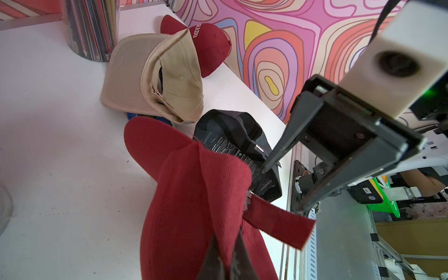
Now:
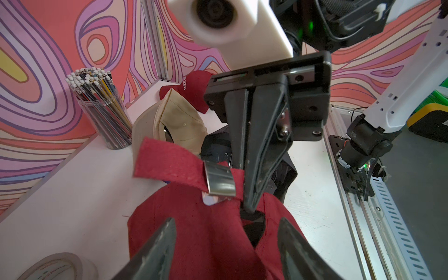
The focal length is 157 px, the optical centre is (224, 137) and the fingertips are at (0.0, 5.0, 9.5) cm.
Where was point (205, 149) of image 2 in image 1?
[202, 121]
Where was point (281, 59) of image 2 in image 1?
[391, 114]
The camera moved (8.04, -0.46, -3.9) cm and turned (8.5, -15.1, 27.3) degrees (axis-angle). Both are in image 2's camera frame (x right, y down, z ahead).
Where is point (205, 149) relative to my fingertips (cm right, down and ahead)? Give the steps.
In image 1: (202, 121)
Lens distortion: small
Corrected for the turn = (202, 121) rotated by (-8.5, 15.1, -27.3) degrees = (243, 146)
Disparity in x = 243 - 205 = 38 px
Pixels from centre = 243 - 224 = 19 px
Depth = (focal length * move right - pixels from centre * move ahead) / disparity = (157 * 8.04 - 19 * (-3.9)) / 38 = (1262.28 - (-74.1)) / 38 = 1336.38 / 38 = 35.2 cm
Right of the camera ≈ -4.3 cm
Down from the camera ≈ 2.5 cm
From the fingertips = (right, down, depth) - fingertips = (-4.3, 2.5, 35.2) - (0.0, 5.0, 9.5) = (-4.3, -2.5, 25.7) cm
If I closed now, would that point be between the fingertips? no
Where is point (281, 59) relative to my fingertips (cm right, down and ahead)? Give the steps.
In image 1: (391, 114)
Lens distortion: small
Corrected for the turn = (391, 114) rotated by (-8.5, 15.1, -27.3) degrees = (459, 23)
Disparity in x = 459 - 281 = 178 px
Pixels from centre = 459 - 224 = 235 px
Depth = (focal length * move right - pixels from centre * move ahead) / disparity = (157 * 8.04 - 235 * (-3.9)) / 178 = (1262.28 - (-916.5)) / 178 = 2178.78 / 178 = 12.2 cm
Right of the camera ≈ 4.4 cm
Down from the camera ≈ -5.7 cm
From the fingertips = (right, down, depth) - fingertips = (4.4, -5.7, 12.2) - (0.0, 5.0, 9.5) = (4.4, -10.7, 2.7) cm
If I closed now, would that point be between the fingertips? no
